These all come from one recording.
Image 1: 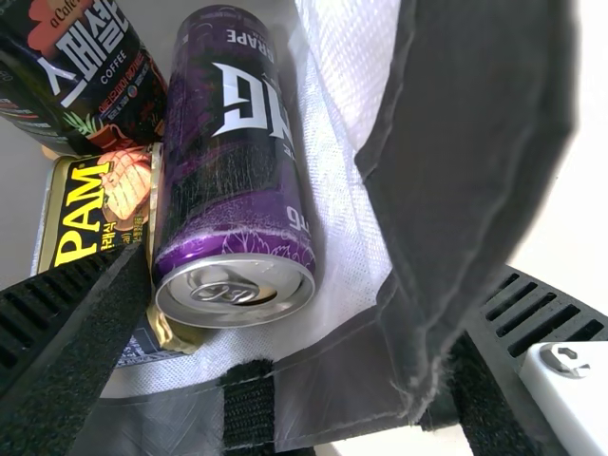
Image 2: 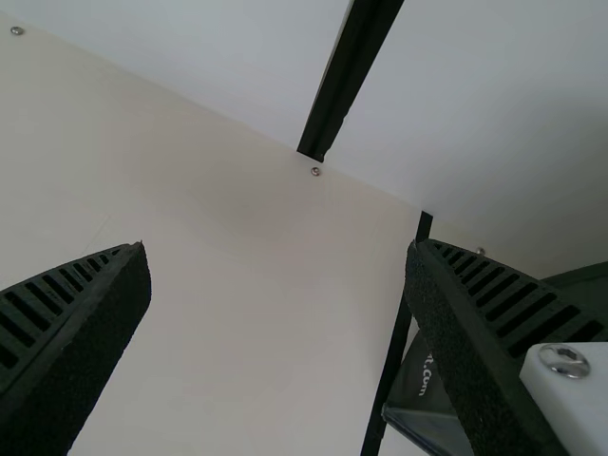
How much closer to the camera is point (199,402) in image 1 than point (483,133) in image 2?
9.2 in.

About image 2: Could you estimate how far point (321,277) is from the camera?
17.5 in.

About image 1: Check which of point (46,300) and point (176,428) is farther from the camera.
Point (176,428).

